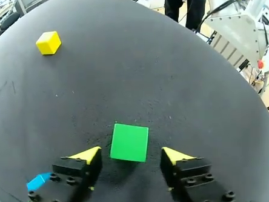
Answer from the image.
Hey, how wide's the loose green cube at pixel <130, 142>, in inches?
1.2 inches

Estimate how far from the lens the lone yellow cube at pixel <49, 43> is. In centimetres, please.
16.0 centimetres

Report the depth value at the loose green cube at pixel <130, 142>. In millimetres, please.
103 millimetres

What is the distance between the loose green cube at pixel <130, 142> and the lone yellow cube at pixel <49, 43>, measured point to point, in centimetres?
19.2 centimetres

